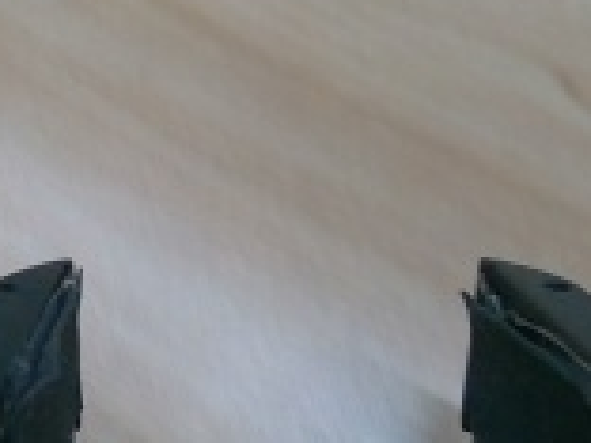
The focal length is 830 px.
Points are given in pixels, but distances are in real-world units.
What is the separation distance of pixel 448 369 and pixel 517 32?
0.07 meters

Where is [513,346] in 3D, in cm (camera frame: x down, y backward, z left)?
(1.3, -8.6, -2.2)

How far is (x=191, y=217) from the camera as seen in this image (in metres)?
0.15

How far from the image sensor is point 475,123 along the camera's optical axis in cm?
15.6

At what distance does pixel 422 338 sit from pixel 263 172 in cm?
4.2

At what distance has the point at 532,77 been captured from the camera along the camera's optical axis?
160 millimetres

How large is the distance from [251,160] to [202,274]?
2.5 cm

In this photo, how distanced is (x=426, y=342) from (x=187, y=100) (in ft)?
0.22

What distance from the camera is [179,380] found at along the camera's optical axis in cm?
13.4

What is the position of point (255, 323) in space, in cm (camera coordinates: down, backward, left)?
(1.7, -13.8, 0.7)

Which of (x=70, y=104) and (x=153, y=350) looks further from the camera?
(x=70, y=104)

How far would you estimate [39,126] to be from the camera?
0.16 metres

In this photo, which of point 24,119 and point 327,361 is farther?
point 24,119

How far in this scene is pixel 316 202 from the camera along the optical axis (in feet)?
0.49

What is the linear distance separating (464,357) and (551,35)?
68 millimetres

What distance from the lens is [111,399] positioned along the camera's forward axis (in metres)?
0.13

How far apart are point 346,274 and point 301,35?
5.3 cm

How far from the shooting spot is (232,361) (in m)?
0.14

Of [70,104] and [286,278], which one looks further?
[70,104]

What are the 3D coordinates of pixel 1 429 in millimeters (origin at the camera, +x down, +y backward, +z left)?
(17, -65, 24)

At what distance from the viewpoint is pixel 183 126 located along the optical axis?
0.16 metres
